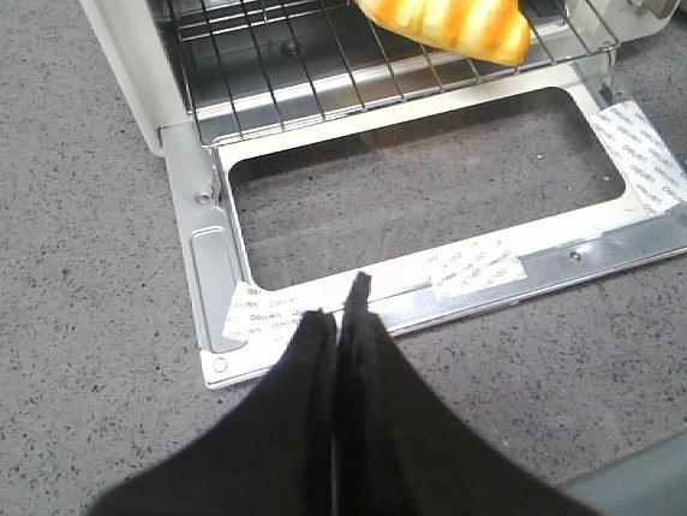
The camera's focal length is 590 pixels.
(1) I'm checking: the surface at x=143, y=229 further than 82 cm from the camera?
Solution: no
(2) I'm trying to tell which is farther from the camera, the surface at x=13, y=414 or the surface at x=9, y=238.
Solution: the surface at x=9, y=238
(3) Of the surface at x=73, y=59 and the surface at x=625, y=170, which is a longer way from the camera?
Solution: the surface at x=73, y=59
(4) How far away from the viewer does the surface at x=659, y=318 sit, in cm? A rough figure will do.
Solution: 34 cm
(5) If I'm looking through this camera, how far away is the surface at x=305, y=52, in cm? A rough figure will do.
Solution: 38 cm
